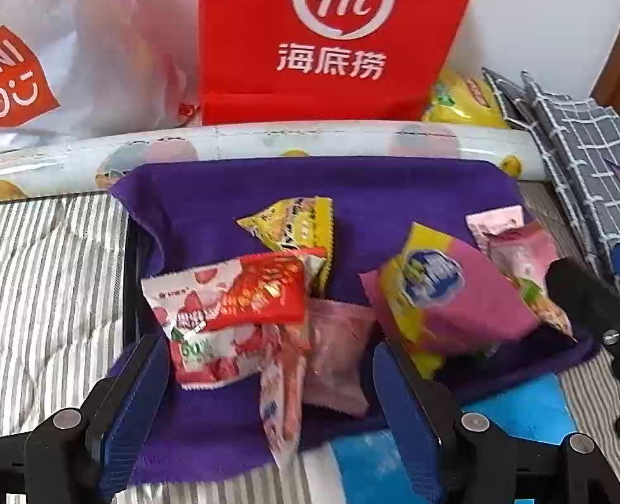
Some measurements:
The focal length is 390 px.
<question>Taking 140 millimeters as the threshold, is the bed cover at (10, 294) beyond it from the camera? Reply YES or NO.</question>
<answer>YES</answer>
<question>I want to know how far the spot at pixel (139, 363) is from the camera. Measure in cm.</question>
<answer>about 9.5 centimeters</answer>
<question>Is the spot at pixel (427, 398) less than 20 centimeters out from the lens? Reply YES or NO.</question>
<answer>YES</answer>
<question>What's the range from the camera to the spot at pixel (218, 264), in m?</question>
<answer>about 0.243 meters</answer>
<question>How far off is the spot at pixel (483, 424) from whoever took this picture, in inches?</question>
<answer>about 2.9 inches</answer>
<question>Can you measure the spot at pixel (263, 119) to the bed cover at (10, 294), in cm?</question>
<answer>about 26.4 centimeters</answer>
